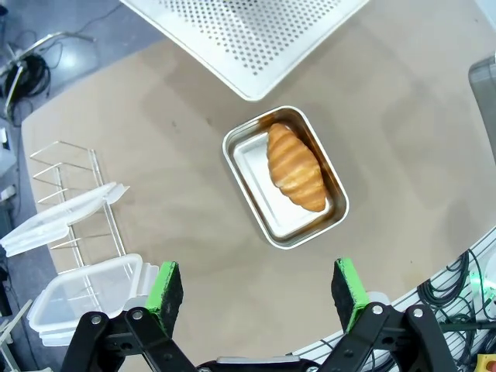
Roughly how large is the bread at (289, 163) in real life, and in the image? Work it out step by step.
True size: about 12.3 cm
Opposite edges: (268, 141), (324, 202)
Size in the image = sqrt((324 - 268)^2 + (202 - 141)^2) = 83 px
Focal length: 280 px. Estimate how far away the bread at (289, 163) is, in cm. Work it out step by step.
Distance = focal length * true size / size in the image = 280 * 12.3 / 83 = 41.5 cm
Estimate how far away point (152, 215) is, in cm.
43.1
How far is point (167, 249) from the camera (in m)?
0.43
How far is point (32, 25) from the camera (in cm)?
144.5
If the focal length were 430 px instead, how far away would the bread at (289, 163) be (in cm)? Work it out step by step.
Distance = focal length * true size / size in the image = 430 * 12.3 / 83 = 63.7 cm
